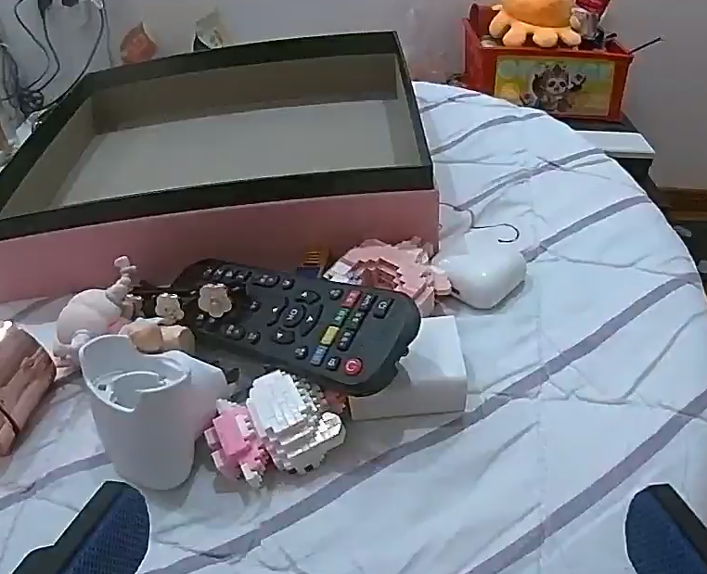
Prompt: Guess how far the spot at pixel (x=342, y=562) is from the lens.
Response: Roughly 18.9 cm from the viewpoint.

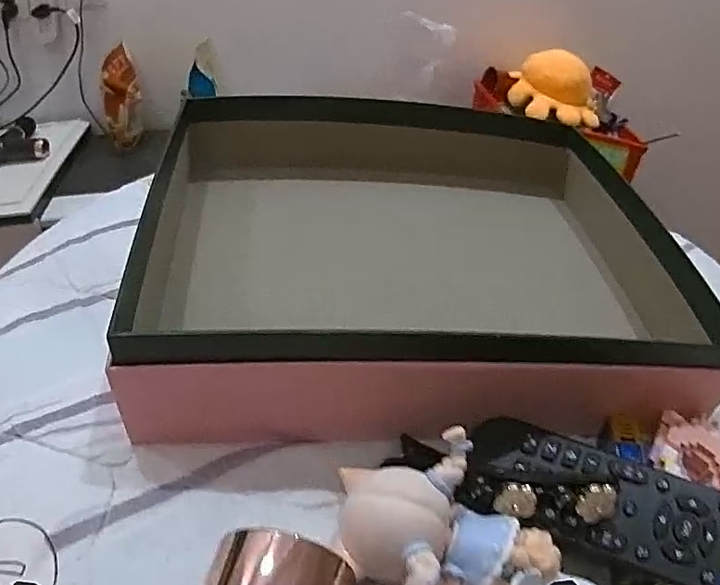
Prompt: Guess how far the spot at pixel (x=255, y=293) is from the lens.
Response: Roughly 29.2 cm from the viewpoint.

